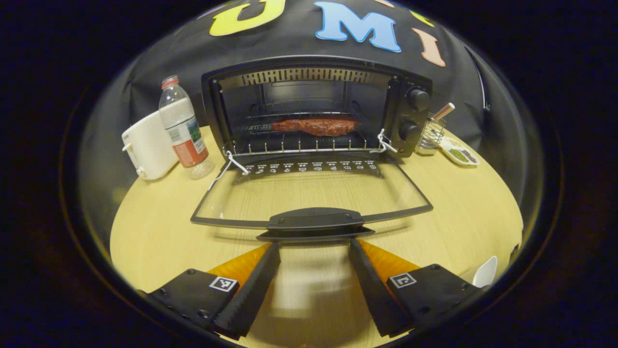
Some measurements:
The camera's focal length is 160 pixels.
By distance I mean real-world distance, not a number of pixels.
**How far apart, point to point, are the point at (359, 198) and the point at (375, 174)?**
roughly 0.069m

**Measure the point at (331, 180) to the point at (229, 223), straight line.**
roughly 0.164m

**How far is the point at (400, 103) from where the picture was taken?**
roughly 0.177m

